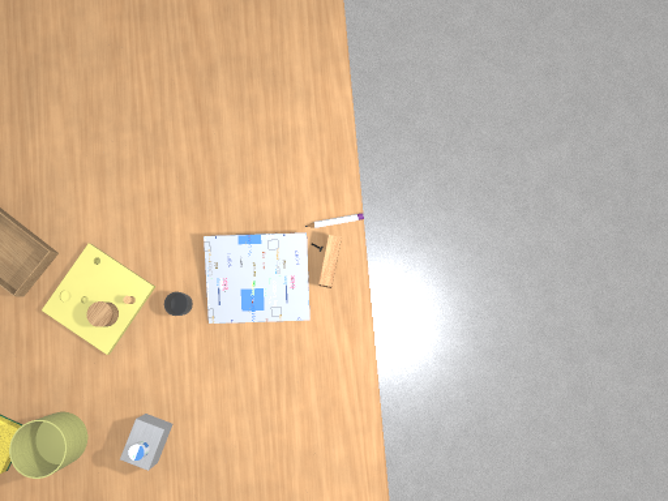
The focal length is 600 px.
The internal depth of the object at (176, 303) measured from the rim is 3.1cm.
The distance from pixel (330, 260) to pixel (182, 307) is 25.2cm.
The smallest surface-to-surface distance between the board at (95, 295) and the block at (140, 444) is 11.0cm.
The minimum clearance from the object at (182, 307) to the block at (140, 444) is 15.9cm.
